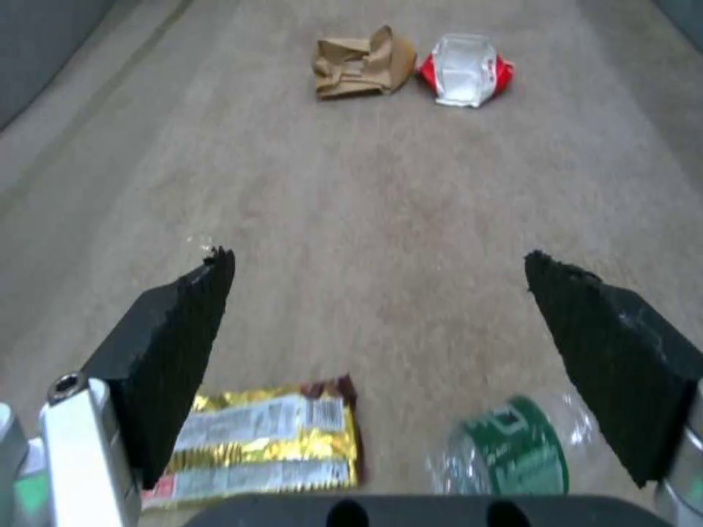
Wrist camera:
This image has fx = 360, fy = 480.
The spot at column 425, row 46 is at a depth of 68.8 cm.
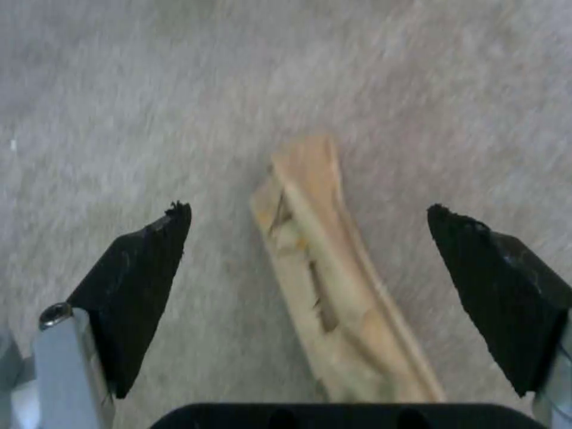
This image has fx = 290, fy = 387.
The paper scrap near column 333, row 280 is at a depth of 16.2 cm.
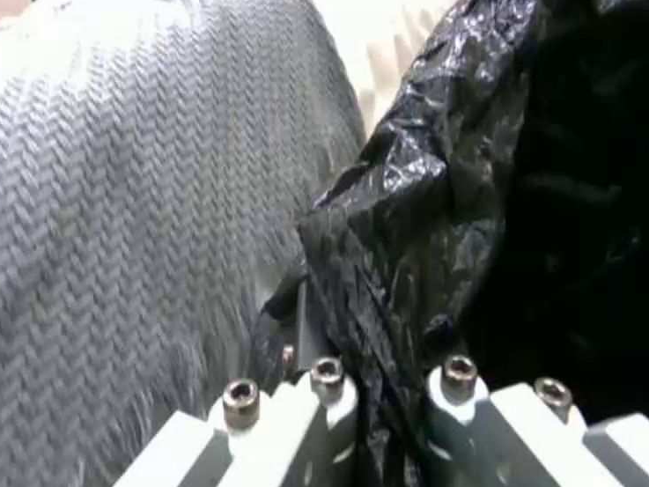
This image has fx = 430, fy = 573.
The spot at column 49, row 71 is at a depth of 19.7 cm.
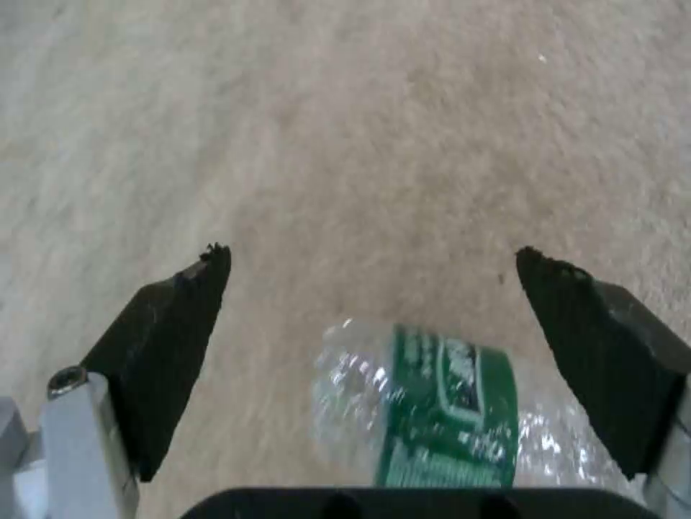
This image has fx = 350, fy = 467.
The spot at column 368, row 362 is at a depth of 15.2 cm.
